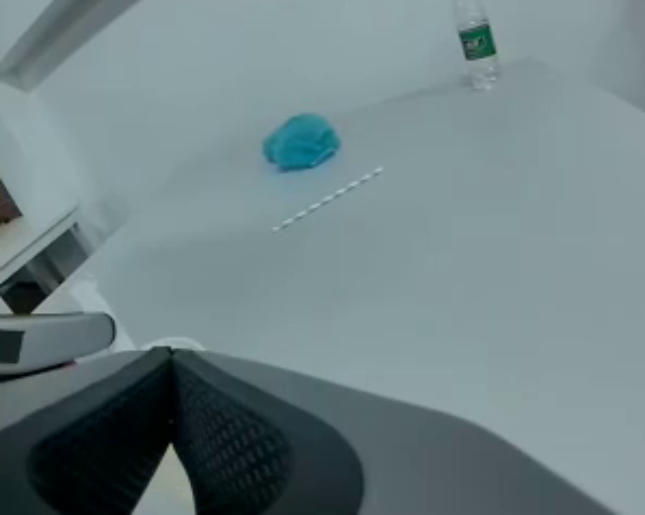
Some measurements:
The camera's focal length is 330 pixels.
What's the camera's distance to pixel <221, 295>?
39 centimetres
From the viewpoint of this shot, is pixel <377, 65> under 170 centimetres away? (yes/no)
Yes
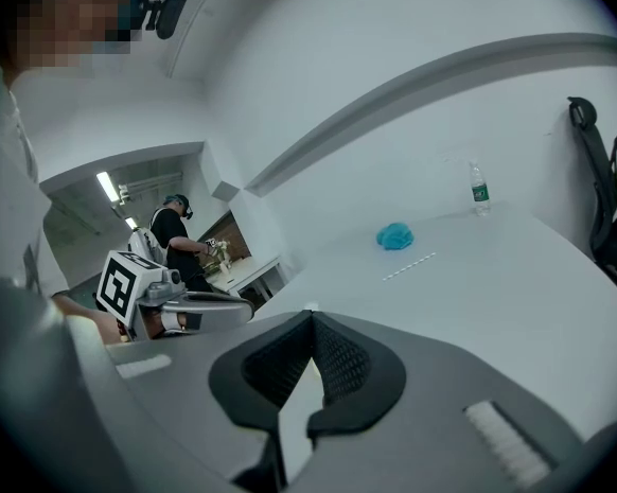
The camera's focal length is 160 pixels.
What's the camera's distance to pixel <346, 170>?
97 centimetres
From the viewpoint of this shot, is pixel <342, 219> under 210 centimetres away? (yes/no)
Yes
